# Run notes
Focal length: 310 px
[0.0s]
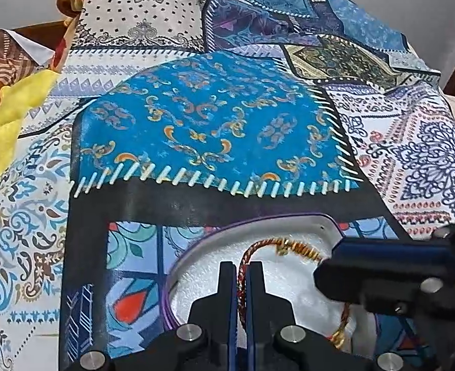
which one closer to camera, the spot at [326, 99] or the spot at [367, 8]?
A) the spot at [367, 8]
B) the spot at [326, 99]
B) the spot at [326, 99]
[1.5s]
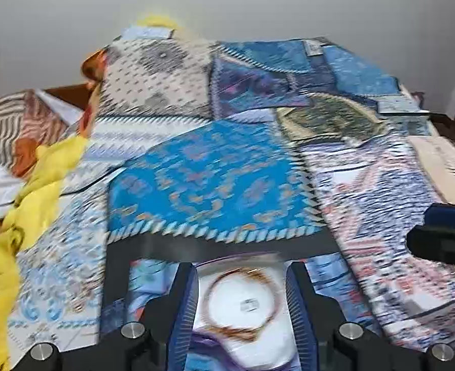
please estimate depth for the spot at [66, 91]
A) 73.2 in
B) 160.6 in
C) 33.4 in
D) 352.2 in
C) 33.4 in
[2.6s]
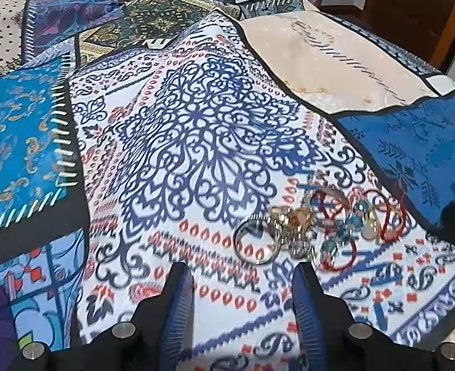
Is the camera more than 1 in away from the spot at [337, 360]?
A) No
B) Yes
B) Yes
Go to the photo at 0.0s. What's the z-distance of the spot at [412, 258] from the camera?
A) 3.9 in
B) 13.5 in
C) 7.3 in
A) 3.9 in
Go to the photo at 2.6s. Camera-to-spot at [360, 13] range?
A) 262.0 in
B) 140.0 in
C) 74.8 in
C) 74.8 in
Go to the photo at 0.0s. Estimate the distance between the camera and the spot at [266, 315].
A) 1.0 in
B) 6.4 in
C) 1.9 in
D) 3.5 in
D) 3.5 in
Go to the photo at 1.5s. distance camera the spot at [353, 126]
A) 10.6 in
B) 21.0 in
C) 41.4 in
B) 21.0 in
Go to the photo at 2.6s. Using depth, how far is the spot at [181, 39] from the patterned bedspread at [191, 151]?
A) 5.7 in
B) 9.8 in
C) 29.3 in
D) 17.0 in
A) 5.7 in
